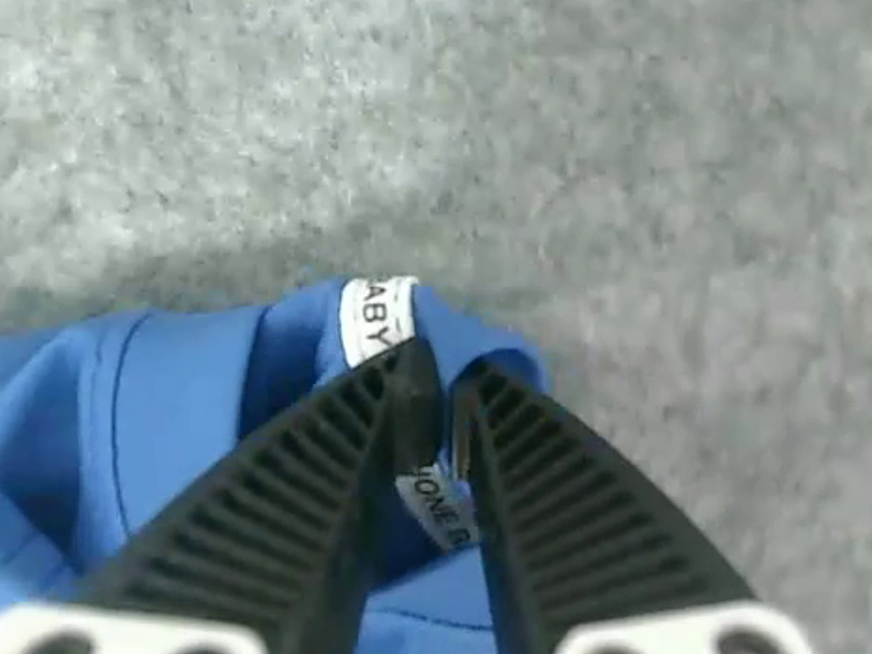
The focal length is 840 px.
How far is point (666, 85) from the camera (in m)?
0.139
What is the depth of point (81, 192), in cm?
14.1
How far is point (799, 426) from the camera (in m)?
0.153
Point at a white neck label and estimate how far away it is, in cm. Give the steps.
Position in the image: (375, 321)
Edge pixels: (340, 321), (413, 321)
Span in the image = 413 - 340 = 73 px
True span: about 1.2 cm
Distance from the camera = focal length * true span / span in the image = 840 * 1.2 / 73 = 13.8 cm
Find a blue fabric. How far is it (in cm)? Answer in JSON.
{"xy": [104, 398], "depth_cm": 12.4}
